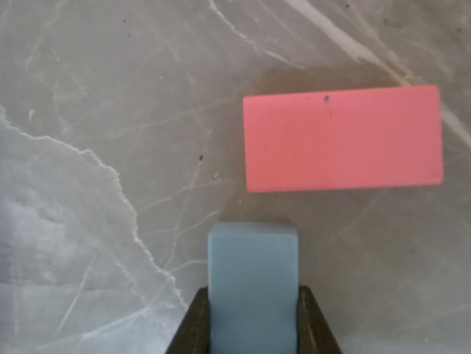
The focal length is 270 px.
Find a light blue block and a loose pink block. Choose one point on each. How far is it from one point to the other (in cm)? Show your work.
Light blue block: pixel (253, 252), depth ≈ 8.3 cm
Loose pink block: pixel (344, 139), depth ≈ 8.2 cm
Difference across the image ≈ 4.2 cm
Depth difference = 8.3 − 8.2 = 0.1 cm
Straight-line distance = √(difference across the image² + depth difference²) = √(4.2² + 0.1²) = 4.2 cm
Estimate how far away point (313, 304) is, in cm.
8.3
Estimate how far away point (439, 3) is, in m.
0.096
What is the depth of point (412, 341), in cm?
9.7
